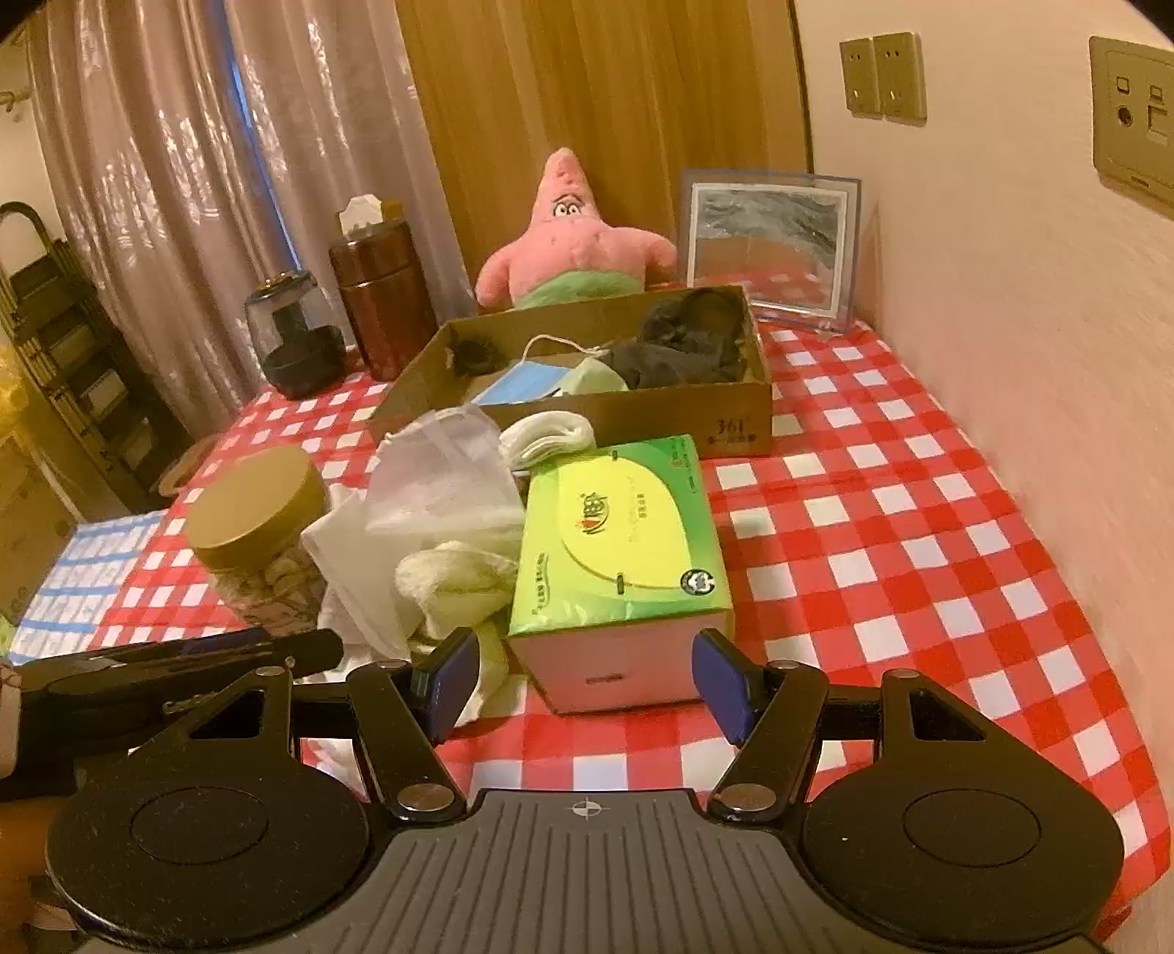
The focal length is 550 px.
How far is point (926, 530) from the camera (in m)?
0.324
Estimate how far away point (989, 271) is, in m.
0.308
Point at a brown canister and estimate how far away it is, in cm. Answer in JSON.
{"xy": [376, 266], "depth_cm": 58.2}
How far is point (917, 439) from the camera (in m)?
0.395
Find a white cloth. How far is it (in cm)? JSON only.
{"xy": [544, 435], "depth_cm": 31.5}
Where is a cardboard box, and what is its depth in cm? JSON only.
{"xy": [621, 574], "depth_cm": 24.2}
